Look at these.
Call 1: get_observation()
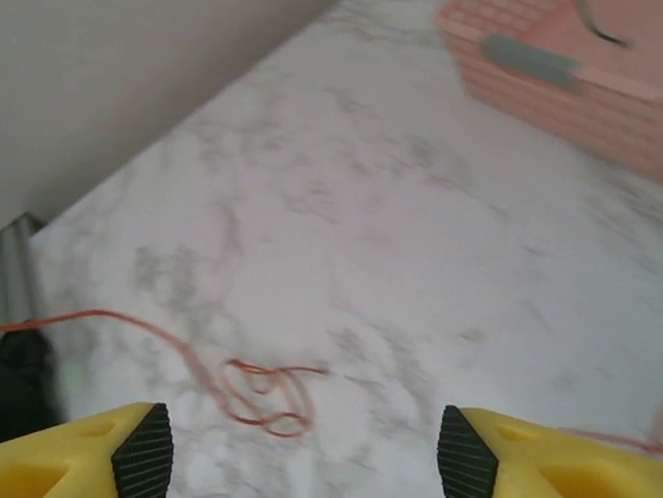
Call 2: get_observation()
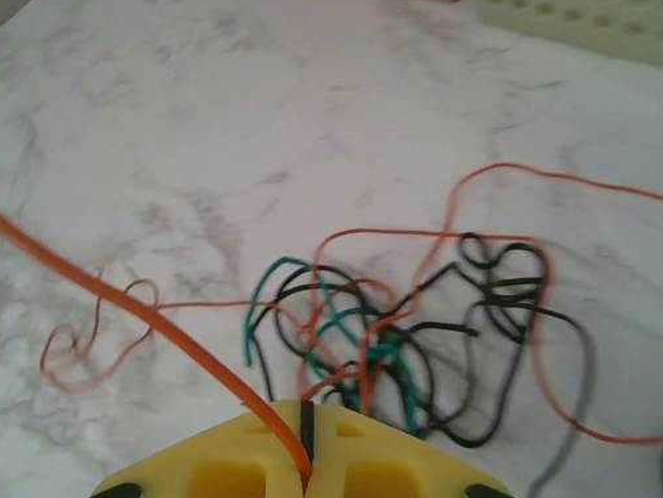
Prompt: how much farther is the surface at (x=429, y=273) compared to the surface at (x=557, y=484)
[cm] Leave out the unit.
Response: 5.4

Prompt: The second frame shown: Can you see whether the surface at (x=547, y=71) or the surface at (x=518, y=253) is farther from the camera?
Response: surface at (x=547, y=71)

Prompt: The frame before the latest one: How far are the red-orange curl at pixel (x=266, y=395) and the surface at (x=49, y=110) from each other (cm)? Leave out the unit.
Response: 46.5

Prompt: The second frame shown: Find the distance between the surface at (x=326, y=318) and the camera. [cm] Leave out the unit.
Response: 24.4

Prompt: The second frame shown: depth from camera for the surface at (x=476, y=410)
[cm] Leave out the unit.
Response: 20.4

